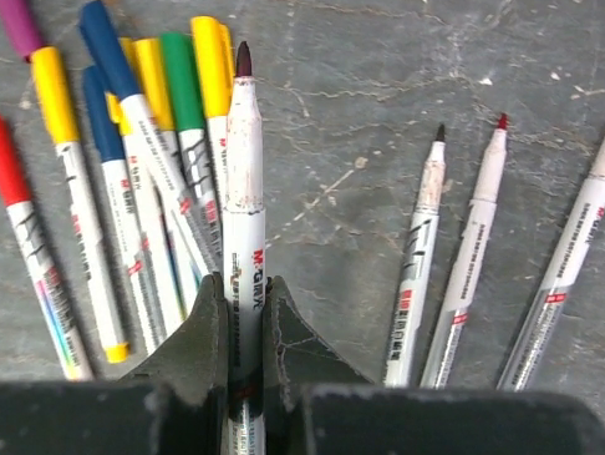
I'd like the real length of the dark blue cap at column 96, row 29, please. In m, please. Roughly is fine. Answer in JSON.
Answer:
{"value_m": 0.04}
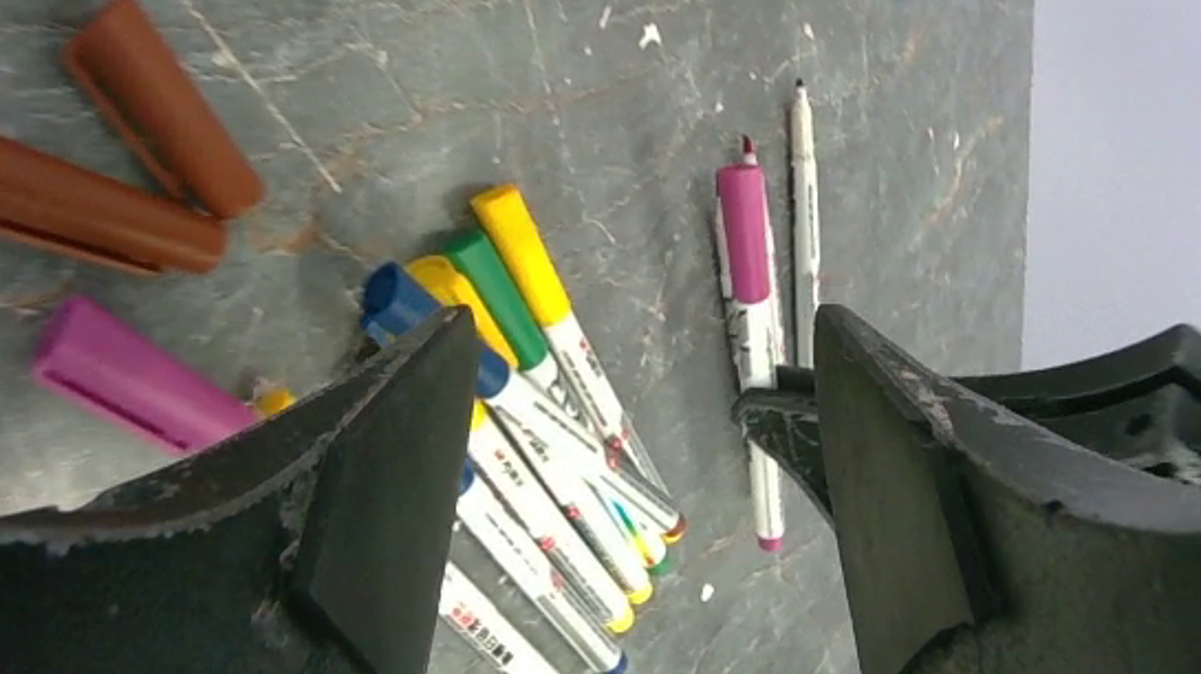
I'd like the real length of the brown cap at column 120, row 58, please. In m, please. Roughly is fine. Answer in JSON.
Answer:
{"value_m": 0.04}
